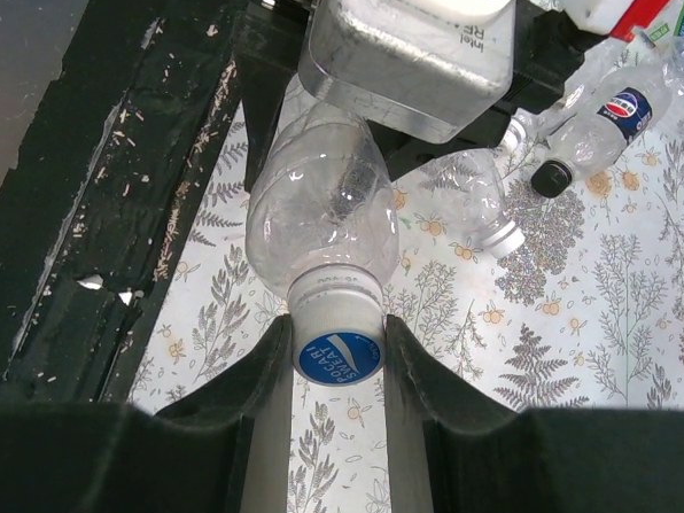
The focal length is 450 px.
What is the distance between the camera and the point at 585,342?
406 mm

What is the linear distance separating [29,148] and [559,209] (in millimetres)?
461

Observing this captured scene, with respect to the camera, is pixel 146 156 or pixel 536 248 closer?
pixel 146 156

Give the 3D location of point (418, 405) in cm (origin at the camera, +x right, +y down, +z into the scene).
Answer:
(1.3, 2.6, 7.6)

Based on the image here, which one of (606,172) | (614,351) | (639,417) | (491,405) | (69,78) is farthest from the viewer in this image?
(606,172)

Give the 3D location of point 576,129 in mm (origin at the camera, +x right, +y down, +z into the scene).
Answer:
(208, -113, 397)

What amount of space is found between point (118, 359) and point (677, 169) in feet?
1.84

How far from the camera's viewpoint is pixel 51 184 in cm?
35.0

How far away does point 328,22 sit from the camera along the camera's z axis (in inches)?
3.32

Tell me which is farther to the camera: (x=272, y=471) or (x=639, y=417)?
(x=272, y=471)

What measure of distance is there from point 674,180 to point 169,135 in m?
0.50

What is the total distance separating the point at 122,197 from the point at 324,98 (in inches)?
12.31

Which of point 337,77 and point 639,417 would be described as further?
point 337,77

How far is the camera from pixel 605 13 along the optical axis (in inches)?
3.42

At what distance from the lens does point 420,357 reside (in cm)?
10.4

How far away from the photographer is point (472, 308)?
0.39m

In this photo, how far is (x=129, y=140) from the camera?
1.223 feet

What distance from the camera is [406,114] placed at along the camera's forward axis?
0.10 m

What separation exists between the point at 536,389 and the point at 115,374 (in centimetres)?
34.6

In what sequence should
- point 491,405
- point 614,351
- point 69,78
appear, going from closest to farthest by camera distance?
point 491,405 < point 69,78 < point 614,351

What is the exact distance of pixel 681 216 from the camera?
45.4 centimetres

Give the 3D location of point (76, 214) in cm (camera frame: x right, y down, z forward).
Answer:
(-20.8, -3.3, 35.3)

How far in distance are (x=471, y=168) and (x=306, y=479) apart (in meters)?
0.29
